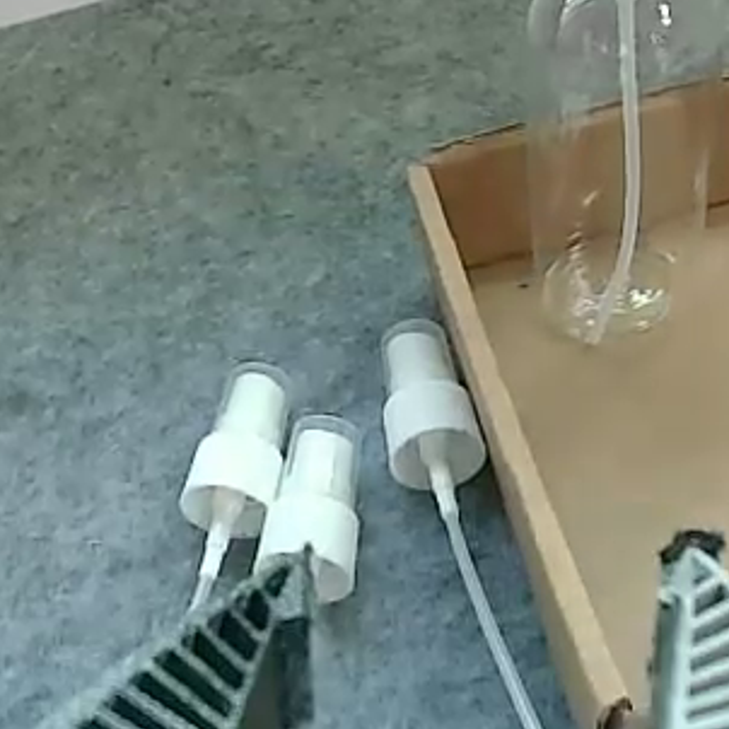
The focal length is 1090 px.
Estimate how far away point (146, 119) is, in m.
0.38
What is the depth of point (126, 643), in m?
0.26
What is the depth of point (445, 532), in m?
0.26
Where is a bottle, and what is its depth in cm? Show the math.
Position in the image: (623, 25)
Opposite edges: (534, 95), (715, 95)
Size in the image = 715 - 534 = 181 px
Real size: about 3.9 cm
Distance = focal length * real size / size in the image = 1090 * 3.9 / 181 = 23.5 cm
